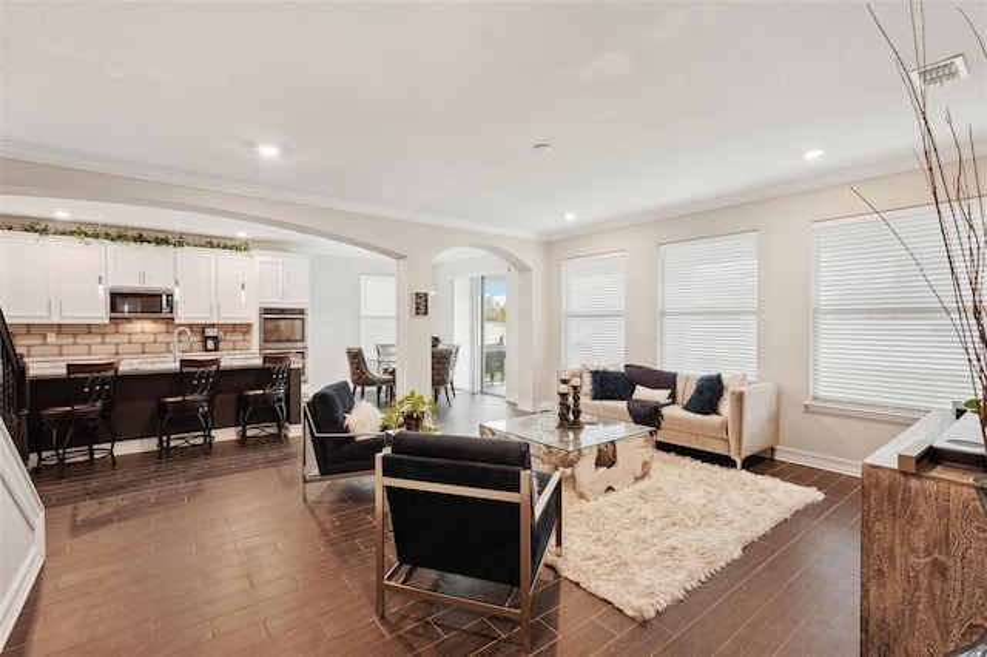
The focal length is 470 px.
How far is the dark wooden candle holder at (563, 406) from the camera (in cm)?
425.8
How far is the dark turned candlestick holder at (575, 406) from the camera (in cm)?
423.8
